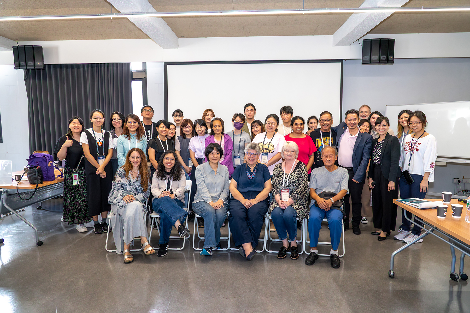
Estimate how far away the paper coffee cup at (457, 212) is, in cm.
202.0
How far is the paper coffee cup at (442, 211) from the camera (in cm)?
200.4
